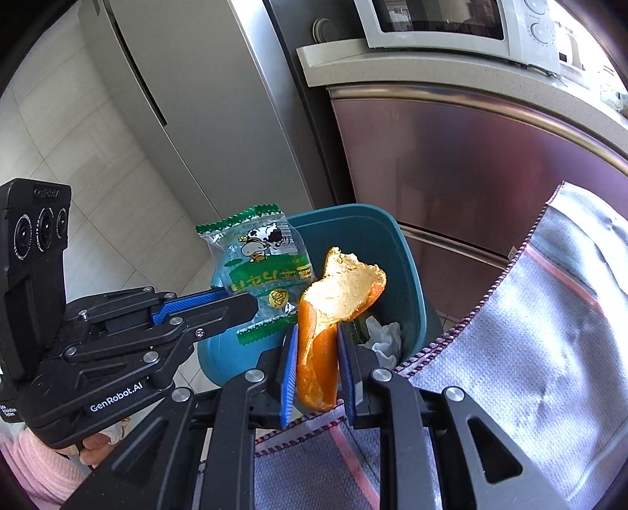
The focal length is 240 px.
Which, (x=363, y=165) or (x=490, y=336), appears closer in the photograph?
(x=490, y=336)

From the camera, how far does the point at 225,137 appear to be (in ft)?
1.602

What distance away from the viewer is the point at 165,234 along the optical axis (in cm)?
109.9

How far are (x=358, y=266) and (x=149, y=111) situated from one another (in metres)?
0.841

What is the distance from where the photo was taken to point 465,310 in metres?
0.630

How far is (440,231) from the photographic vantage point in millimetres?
484

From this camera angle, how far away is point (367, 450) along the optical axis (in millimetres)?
81

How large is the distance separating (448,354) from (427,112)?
379mm

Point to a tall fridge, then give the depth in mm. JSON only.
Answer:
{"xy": [176, 98], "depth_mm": 420}

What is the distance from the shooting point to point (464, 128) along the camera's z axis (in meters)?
0.279

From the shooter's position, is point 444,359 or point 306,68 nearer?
point 444,359

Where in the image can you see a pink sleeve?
[35, 462]

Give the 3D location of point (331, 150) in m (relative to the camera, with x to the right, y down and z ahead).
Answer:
(0.038, -0.288, 0.522)

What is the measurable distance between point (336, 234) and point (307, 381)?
227mm

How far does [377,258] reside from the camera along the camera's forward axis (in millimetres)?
277

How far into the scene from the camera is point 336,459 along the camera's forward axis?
82mm

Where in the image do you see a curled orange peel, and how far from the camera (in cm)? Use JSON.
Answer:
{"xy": [329, 309], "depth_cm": 12.9}

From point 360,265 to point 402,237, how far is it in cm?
9.4

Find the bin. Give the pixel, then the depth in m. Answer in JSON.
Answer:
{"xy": [400, 251], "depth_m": 0.214}

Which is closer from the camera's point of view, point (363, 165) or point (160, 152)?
point (363, 165)

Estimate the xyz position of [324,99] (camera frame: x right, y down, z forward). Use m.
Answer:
(0.020, -0.372, 0.424)
